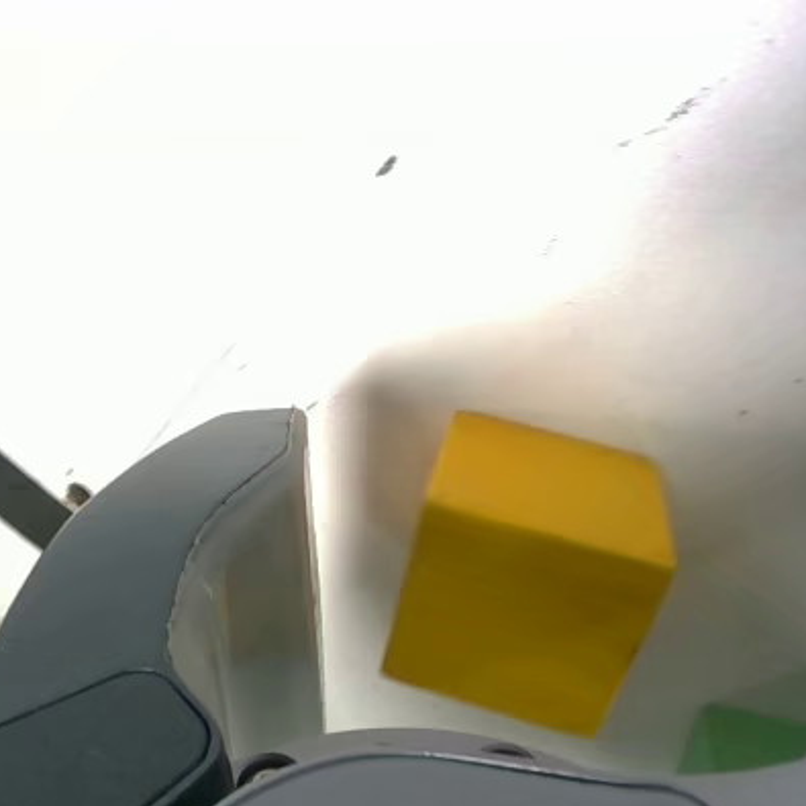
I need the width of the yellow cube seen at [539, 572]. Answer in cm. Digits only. 4
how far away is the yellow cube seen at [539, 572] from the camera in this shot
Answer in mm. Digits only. 128
